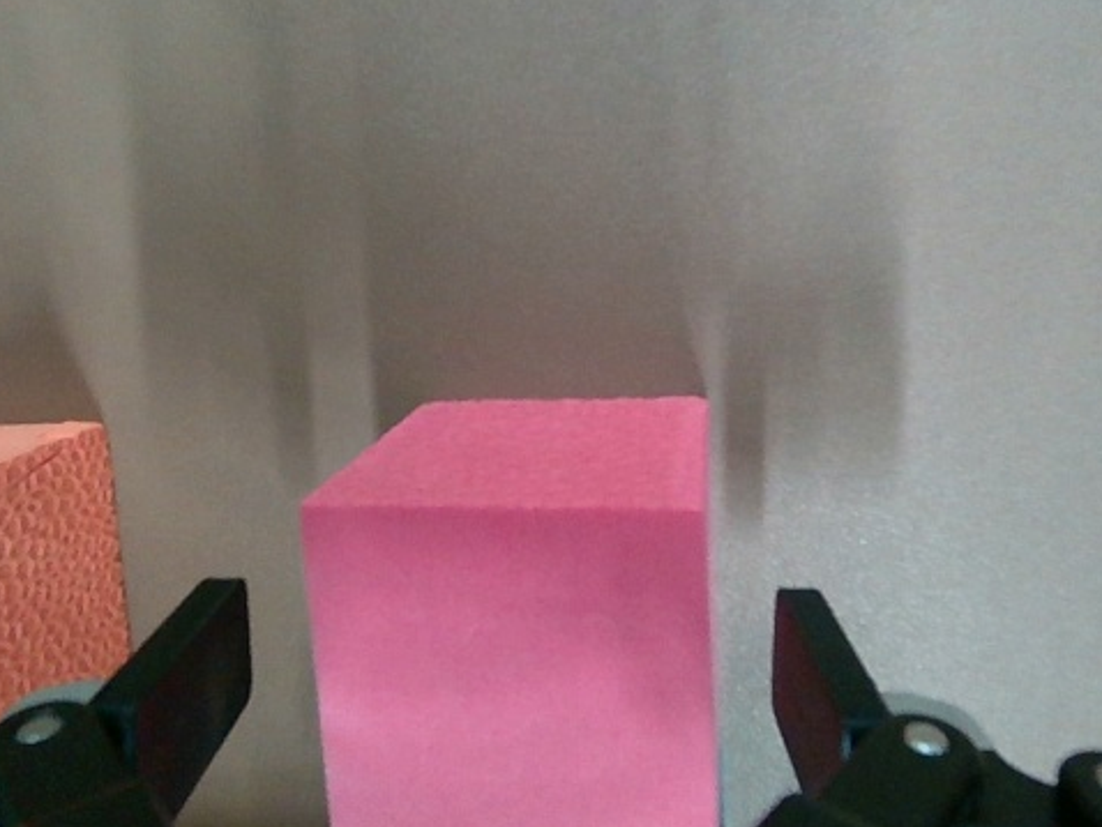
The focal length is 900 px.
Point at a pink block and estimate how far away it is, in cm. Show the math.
Position in the image: (508, 551)
Opposite edges: (315, 627), (709, 616)
Apparent size = sqrt((709 - 315)**2 + (627 - 616)**2) = 394 px
Actual size ~ 5.5 cm
Depth = focal length * actual size / apparent size = 900 * 5.5 / 394 = 12.6 cm
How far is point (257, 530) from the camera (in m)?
0.199
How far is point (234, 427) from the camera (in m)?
0.197
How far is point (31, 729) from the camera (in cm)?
10.4
